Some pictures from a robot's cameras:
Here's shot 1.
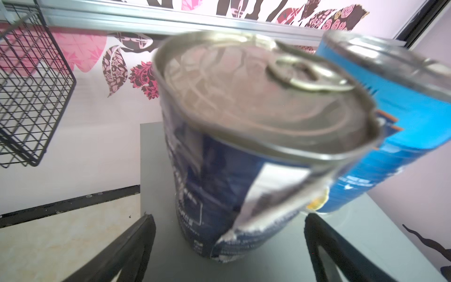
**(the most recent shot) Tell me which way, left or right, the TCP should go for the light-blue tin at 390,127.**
right

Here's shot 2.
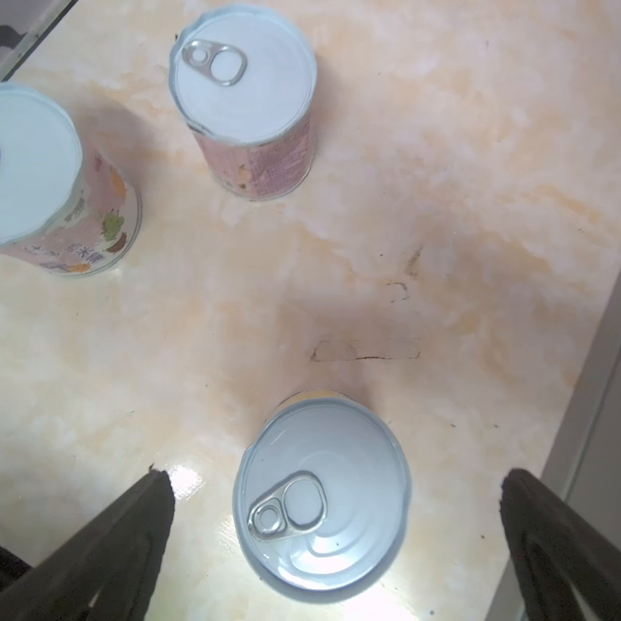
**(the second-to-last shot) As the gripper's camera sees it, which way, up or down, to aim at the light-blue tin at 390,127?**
up

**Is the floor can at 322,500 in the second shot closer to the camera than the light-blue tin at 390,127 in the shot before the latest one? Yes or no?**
no

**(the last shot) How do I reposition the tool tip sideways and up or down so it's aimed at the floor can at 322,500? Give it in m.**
0.003 to the left; 0.049 down

